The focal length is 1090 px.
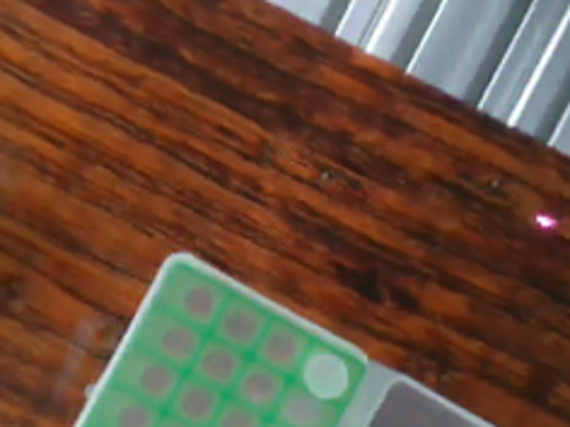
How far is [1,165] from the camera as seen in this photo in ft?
1.739

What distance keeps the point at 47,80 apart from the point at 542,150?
249 mm

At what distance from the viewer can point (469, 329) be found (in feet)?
1.810

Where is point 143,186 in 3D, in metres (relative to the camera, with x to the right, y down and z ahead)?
(-0.070, -0.013, 0.537)

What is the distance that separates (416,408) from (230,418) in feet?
0.538

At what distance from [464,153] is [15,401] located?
25.5 cm

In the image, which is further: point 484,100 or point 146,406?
point 484,100

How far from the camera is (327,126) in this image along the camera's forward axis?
54.5 cm

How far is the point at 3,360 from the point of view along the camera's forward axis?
52.9cm

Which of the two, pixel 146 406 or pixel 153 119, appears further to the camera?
pixel 153 119

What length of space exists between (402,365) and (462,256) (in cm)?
6.2

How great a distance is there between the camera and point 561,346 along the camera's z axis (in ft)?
1.826

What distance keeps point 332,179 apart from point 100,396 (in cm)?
18.9

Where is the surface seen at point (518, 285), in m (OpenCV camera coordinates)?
(0.116, 0.036, 0.554)

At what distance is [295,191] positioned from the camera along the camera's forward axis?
544mm

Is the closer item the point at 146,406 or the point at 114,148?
the point at 146,406

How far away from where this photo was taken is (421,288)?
549mm

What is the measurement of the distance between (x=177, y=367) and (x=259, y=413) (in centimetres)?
3.5

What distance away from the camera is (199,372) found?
40.5 cm

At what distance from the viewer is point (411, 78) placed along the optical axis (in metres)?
0.550

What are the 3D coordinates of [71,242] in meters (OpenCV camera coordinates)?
(-0.106, 0.014, 0.533)
